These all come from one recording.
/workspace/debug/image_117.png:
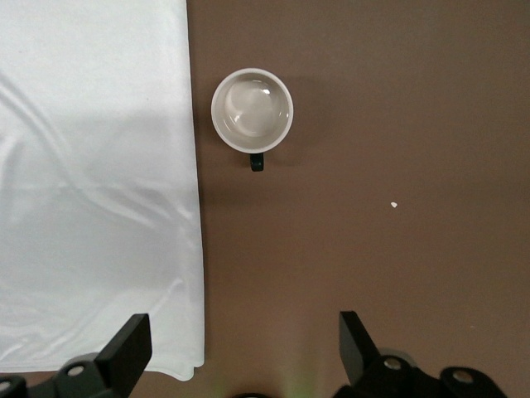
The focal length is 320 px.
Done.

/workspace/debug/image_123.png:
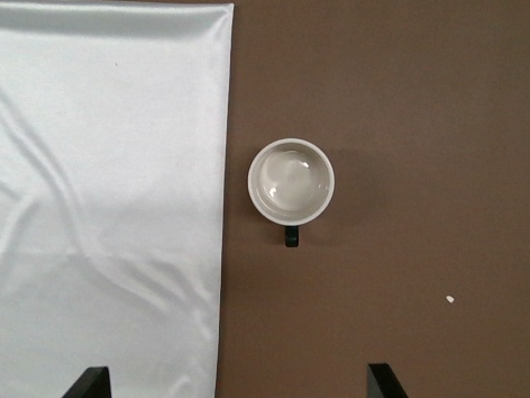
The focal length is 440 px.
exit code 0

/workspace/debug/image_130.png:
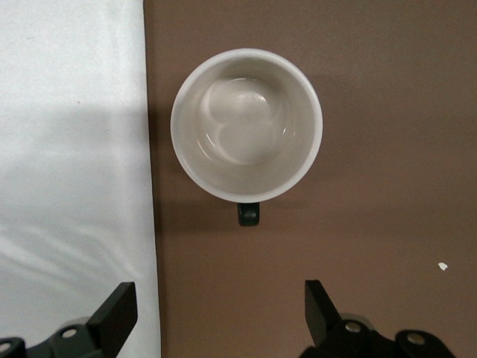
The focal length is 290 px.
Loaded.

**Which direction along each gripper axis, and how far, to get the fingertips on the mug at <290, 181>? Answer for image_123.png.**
Right by 4.2 cm; up by 5.4 cm; forward by 40.4 cm.

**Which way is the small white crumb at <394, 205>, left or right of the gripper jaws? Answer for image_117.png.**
Right.

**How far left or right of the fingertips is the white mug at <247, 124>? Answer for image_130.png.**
Right by 1.8 cm.

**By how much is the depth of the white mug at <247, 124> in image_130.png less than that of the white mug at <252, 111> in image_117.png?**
18.6 cm.

